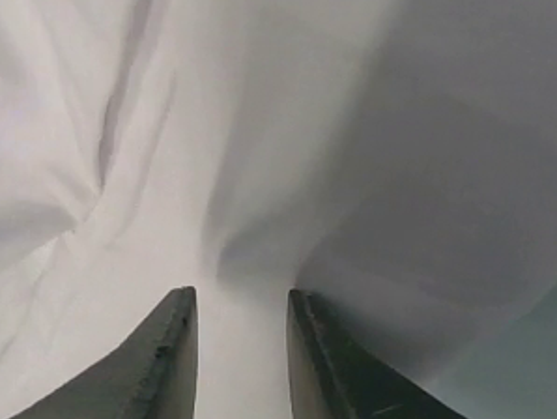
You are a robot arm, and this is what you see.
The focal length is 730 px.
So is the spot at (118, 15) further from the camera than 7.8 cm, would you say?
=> Yes.
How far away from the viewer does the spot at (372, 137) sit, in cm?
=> Approx. 12.2 cm.
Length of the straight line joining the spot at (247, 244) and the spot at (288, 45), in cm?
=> Approx. 4.3 cm.
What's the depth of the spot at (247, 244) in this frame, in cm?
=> Approx. 14.7 cm.
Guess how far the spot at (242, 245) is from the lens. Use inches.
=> Approx. 5.8 in.
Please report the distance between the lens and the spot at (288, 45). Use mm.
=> Approx. 122 mm.
